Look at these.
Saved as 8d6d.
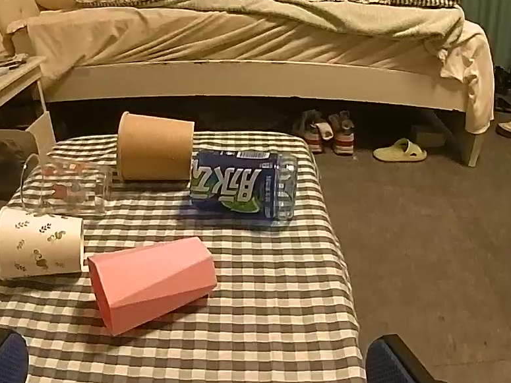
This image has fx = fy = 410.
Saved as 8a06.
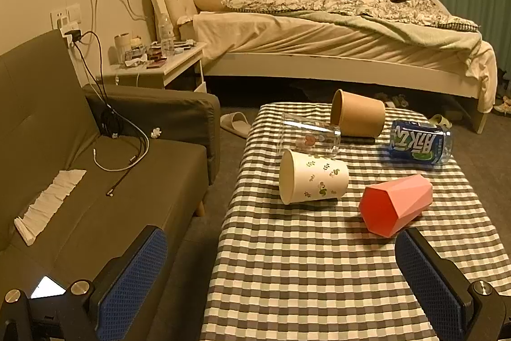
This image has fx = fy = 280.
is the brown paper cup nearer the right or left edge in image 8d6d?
Left.
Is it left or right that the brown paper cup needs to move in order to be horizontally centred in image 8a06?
Left.
